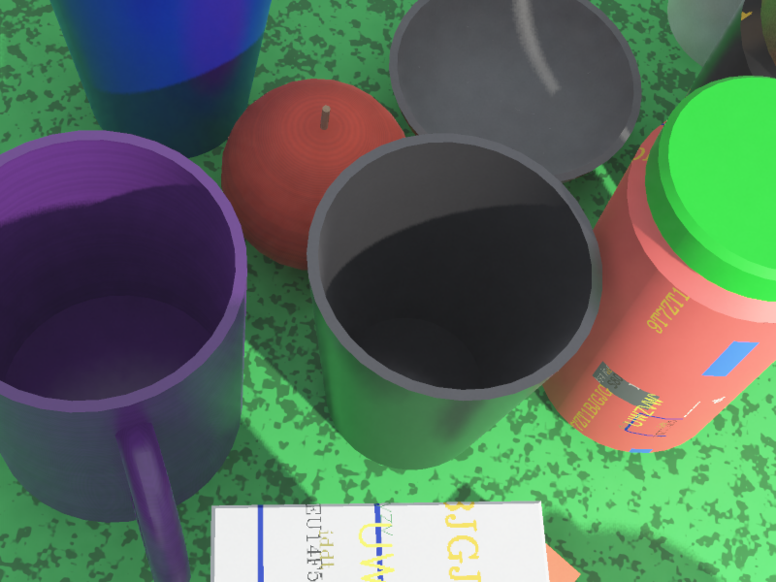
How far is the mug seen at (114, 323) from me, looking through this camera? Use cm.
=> The mug seen at (114, 323) sits about 40.9 cm away.
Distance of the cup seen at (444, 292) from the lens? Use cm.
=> Its depth is about 40.6 cm.
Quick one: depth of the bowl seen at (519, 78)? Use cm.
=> That's 47.3 cm.
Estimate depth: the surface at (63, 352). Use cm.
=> 40.2 cm, roughly.
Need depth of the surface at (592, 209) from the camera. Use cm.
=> 45.6 cm.
